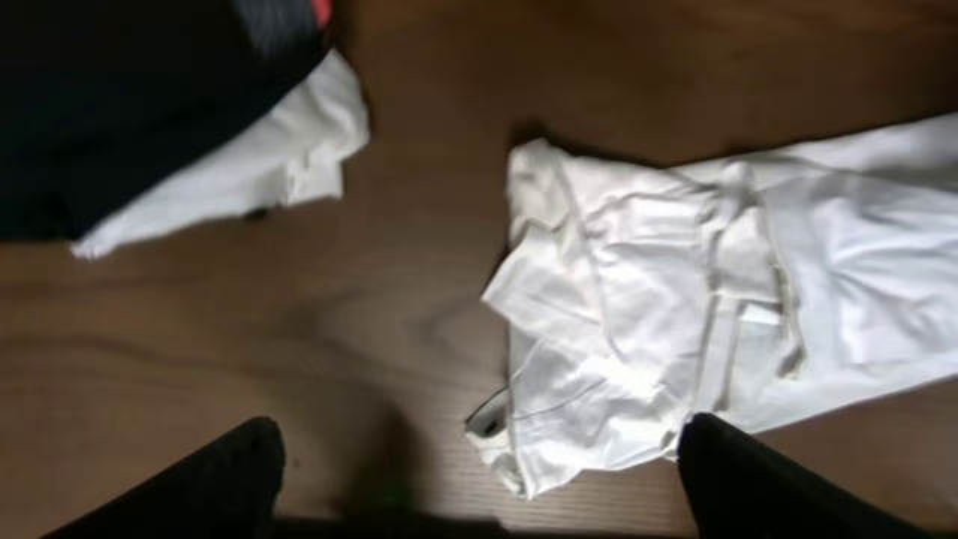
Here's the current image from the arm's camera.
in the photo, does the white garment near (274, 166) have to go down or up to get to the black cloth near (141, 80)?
up
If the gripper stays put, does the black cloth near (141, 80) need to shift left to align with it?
no
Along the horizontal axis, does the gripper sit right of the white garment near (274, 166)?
yes
